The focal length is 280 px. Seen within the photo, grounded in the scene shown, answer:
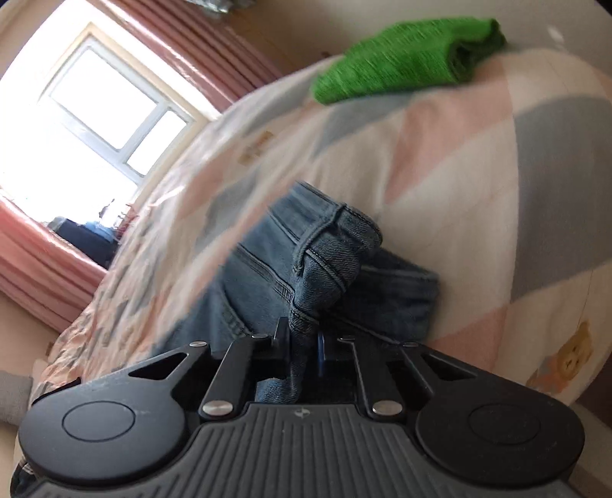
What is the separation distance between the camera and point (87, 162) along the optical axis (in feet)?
6.60

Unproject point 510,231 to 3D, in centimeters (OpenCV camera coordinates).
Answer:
(11.4, -1.6, 12.5)

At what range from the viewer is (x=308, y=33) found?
59.06 inches

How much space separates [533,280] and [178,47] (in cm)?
210.0

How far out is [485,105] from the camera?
183 millimetres

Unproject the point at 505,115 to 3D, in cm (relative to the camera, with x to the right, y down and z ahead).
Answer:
(15.8, -11.3, 15.8)

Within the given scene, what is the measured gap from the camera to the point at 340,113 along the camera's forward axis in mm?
351

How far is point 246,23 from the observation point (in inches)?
57.49

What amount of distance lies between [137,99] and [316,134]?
106.09 inches

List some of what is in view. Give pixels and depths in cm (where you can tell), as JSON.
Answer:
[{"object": "bed", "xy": [478, 161], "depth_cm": 16.1}, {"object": "jeans", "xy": [306, 264]}]

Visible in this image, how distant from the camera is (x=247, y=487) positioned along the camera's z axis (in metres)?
0.04

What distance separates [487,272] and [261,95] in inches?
35.46

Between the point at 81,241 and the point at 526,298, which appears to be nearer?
the point at 526,298

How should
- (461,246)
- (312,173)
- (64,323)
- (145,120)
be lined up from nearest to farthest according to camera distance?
(461,246)
(312,173)
(64,323)
(145,120)

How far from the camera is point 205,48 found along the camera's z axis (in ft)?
4.68

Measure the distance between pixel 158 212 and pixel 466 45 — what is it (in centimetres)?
110.7

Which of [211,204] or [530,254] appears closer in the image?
[530,254]

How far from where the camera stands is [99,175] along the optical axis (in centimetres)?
212.2
